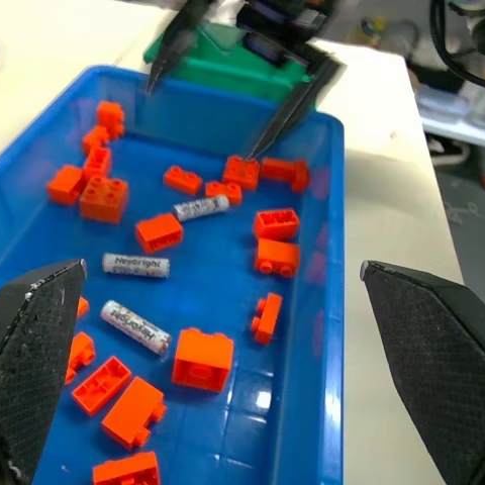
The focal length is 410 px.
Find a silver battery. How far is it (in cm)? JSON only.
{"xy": [113, 263], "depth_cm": 27.5}
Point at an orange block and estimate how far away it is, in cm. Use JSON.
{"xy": [140, 406], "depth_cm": 20.9}
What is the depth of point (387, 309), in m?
0.091
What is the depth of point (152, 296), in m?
0.273
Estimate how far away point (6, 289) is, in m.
0.074
